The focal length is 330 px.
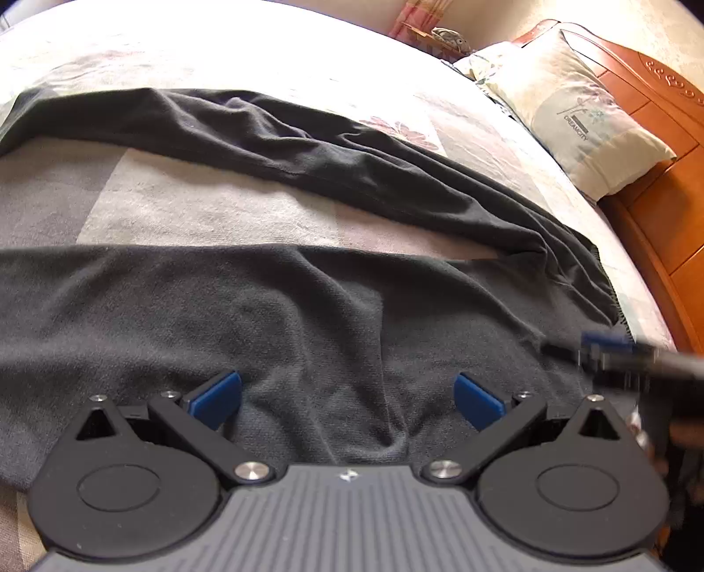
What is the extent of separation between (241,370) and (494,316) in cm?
19.0

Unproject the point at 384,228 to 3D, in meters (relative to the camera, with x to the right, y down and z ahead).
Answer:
(0.029, -0.054, 0.252)

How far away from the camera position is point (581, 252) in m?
0.377

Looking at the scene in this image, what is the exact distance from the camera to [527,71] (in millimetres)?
793

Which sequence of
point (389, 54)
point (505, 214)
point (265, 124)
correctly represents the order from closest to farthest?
1. point (265, 124)
2. point (505, 214)
3. point (389, 54)

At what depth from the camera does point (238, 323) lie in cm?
15.9

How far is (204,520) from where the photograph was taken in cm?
4.4

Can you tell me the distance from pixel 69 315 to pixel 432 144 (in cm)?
43.9

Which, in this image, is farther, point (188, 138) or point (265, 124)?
point (265, 124)

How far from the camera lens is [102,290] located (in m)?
0.136

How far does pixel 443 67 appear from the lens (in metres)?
1.013

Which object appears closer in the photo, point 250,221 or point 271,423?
point 271,423

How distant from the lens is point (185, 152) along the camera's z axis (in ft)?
0.678

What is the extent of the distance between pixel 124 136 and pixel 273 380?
0.219m

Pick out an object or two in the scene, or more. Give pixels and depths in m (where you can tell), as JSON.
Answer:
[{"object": "bed", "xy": [211, 211], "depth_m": 0.194}, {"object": "orange wooden headboard", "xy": [660, 185]}, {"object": "cream pillow", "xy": [580, 115], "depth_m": 0.661}]

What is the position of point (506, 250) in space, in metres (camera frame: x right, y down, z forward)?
(0.156, -0.046, 0.295)

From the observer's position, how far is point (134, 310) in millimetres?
139

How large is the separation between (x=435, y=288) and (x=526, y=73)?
1092 millimetres
